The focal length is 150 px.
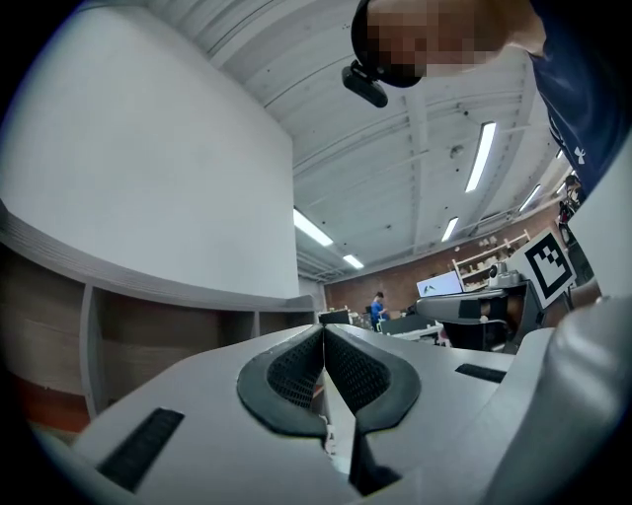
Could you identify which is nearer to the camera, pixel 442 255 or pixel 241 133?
pixel 241 133

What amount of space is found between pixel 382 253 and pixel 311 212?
3.081m

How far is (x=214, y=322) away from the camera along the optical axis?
31.9 cm

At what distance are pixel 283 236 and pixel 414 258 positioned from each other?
16.582 feet

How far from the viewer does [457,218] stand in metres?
2.500

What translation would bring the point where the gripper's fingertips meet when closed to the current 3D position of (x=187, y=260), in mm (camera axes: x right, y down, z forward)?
(-349, -31, 195)

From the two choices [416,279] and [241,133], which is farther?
[416,279]

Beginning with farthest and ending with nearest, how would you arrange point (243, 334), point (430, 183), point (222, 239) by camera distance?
point (430, 183), point (222, 239), point (243, 334)

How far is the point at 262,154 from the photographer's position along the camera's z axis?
0.766 meters

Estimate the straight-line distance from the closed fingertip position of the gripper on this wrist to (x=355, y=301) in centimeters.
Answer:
531.9

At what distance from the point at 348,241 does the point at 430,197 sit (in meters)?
2.037

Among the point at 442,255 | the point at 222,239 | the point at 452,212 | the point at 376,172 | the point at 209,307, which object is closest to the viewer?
the point at 209,307

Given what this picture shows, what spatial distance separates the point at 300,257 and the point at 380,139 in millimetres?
3086

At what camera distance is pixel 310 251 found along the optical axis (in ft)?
12.440

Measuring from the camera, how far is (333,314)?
2.611m

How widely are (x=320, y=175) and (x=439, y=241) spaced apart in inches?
178.18

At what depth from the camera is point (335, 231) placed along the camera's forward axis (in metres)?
3.138

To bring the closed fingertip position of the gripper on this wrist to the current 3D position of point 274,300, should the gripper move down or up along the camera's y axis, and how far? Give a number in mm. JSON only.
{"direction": "down", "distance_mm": 128}

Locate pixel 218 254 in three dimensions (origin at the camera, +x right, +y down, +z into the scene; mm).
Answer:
(-305, 8, 395)

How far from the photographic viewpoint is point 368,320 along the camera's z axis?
8.083 ft

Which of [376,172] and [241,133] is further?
[376,172]

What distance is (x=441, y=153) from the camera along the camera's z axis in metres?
1.548

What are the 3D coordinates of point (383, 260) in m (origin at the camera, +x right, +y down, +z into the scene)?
(2.133, 0.296, 4.795)

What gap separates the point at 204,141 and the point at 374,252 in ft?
14.725

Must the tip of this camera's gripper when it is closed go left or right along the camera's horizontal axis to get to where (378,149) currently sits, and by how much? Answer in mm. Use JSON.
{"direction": "right", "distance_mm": 710}

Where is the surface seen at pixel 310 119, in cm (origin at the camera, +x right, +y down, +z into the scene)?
(-9.8, -131.7, 118.4)

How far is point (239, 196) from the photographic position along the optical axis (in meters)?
0.532
